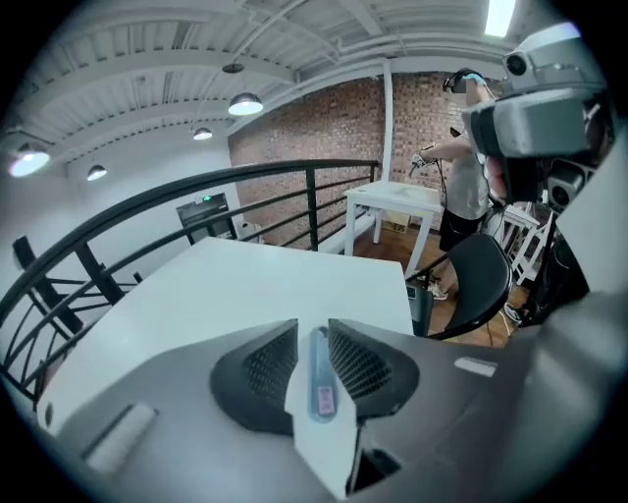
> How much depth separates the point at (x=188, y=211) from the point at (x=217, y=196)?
0.67 m.
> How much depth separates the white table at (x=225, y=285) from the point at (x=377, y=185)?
0.95 m.
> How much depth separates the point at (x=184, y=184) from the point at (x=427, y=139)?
0.97 m.
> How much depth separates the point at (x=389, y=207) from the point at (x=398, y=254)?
0.79 m.
